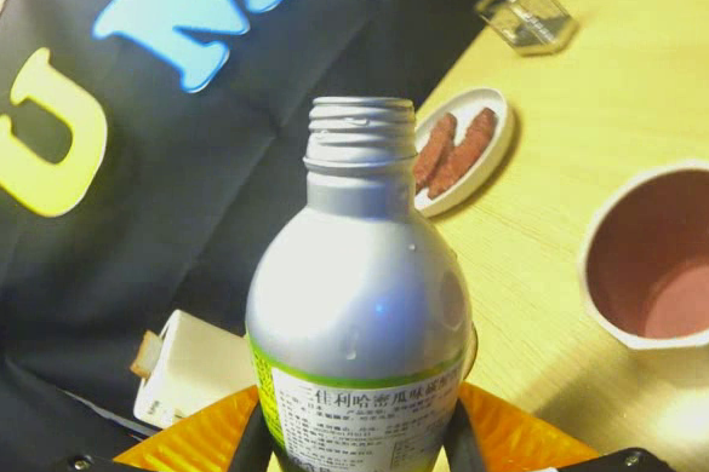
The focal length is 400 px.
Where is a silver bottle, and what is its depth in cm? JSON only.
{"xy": [359, 311], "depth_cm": 8.5}
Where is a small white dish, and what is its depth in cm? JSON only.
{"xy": [467, 148], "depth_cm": 44.8}
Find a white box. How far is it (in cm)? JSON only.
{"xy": [188, 366], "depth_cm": 40.8}
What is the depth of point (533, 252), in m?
0.316
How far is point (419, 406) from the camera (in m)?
0.094
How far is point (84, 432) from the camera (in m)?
0.619
